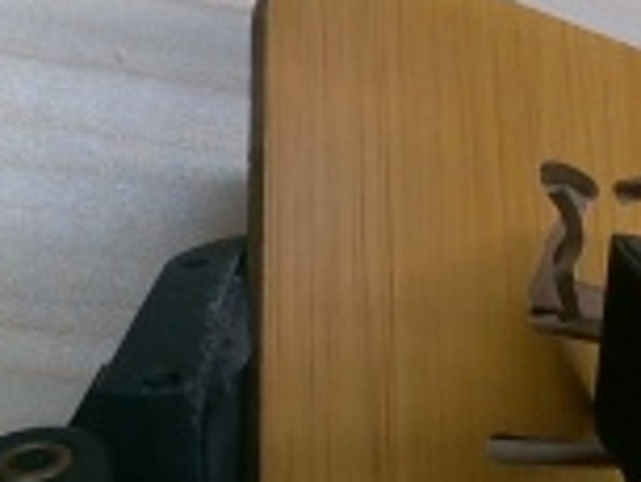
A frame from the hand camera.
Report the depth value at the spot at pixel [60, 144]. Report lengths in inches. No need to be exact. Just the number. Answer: 5
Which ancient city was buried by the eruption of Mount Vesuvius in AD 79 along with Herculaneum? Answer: The city of Pompeii was buried along with Herculaneum.
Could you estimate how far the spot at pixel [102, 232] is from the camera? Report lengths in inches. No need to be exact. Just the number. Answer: 5
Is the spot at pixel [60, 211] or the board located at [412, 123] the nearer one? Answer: board located at [412, 123]
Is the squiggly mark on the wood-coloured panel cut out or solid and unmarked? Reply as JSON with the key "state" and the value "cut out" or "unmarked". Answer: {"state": "cut out"}
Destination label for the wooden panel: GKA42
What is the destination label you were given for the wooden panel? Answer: The destination label for the wooden panel is GKA42.
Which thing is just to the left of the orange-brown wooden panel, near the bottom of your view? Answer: A dark, angular part
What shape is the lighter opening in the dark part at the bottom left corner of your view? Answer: Round, like a ring
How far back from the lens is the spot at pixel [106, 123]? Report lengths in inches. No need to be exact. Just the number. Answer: 5
